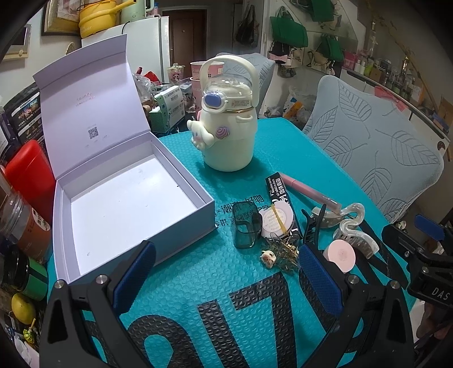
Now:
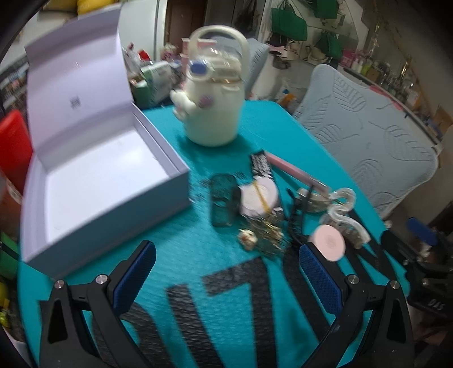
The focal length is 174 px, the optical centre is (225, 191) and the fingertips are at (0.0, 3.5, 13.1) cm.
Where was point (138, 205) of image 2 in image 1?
[170, 234]
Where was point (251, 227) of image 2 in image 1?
[271, 248]
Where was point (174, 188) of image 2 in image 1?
[202, 217]
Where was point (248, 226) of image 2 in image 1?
[268, 246]
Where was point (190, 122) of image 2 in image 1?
[208, 151]
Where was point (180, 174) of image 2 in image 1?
[205, 204]
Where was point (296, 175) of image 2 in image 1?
[309, 195]
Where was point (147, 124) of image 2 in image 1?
[167, 152]
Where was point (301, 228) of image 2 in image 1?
[315, 244]
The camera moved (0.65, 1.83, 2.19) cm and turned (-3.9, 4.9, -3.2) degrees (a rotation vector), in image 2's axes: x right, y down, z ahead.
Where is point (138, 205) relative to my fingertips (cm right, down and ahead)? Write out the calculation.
Match in image 1: (170, 234)
Lens distortion: too large to triangulate
Depth by eye ~ 15.1 cm
Right of the camera ~ -8.3 cm
Down from the camera ~ 1.3 cm
Offset = (right, down, depth) - fingertips = (-8.3, 1.3, 15.1) - (0.0, 3.5, 13.1) = (-8.3, -2.2, 2.0) cm
Would the fingertips close on that exact spot? no
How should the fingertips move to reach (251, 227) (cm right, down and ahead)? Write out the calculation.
Match in image 1: (271, 248)
Lens distortion: small
Corrected for the turn = (271, 248) rotated by (3.9, -4.9, 3.2) degrees = (252, 236)
Parallax in y = 236 - 227 = 9 px, too small to triangulate
Depth by eye ~ 18.3 cm
Right of the camera = (x - centre x) * depth / focal length = (251 - 225) * 18.3 / 174 = 2.7 cm
Down from the camera = (y - centre y) * depth / focal length = (227 - 191) * 18.3 / 174 = 3.8 cm
Offset = (right, down, depth) - fingertips = (2.7, 3.8, 18.3) - (0.0, 3.5, 13.1) = (2.7, 0.3, 5.2) cm
Would the fingertips close on that exact spot? no
